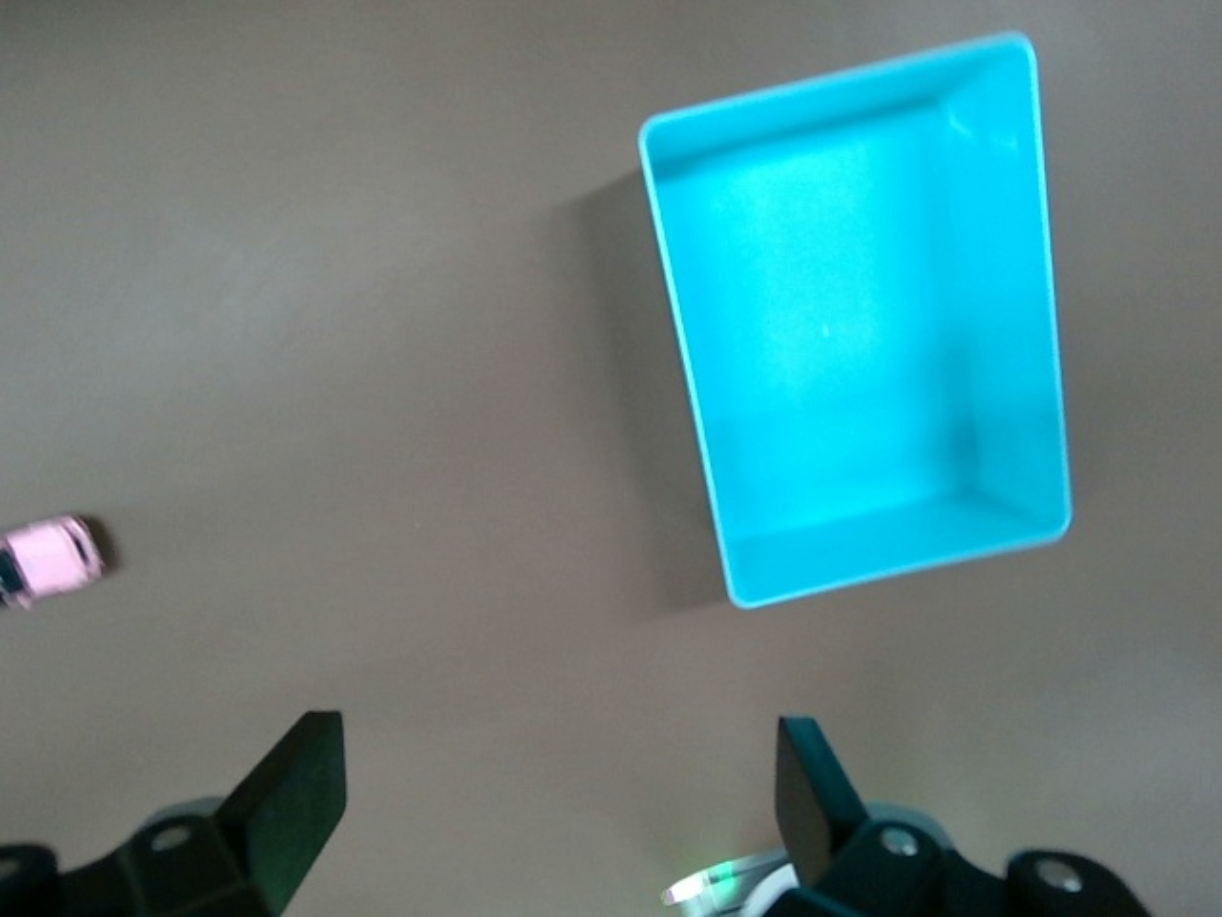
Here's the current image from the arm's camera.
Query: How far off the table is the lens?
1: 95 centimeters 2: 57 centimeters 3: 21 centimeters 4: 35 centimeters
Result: 2: 57 centimeters
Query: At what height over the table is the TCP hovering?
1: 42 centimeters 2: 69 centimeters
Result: 1: 42 centimeters
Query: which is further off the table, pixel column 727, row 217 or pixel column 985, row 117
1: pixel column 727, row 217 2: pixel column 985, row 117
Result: 2: pixel column 985, row 117
